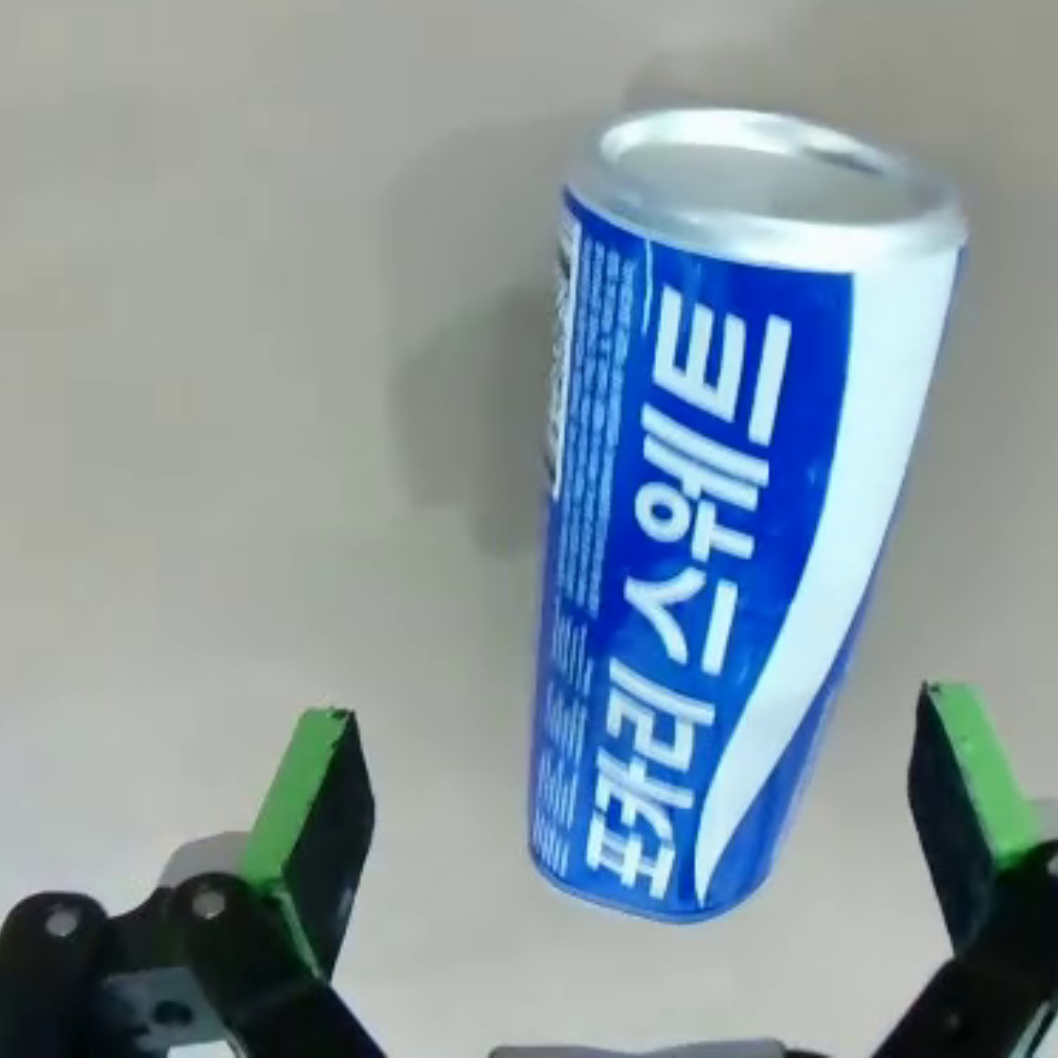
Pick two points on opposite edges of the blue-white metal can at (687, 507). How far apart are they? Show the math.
Physical size ≈ 4.7 cm
Edges: (550, 473), (877, 555)
Size in the image = sqrt((877 - 550)^2 + (555 - 473)^2) = 337 px
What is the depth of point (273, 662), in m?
0.23
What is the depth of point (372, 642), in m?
0.22
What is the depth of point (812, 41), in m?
0.14
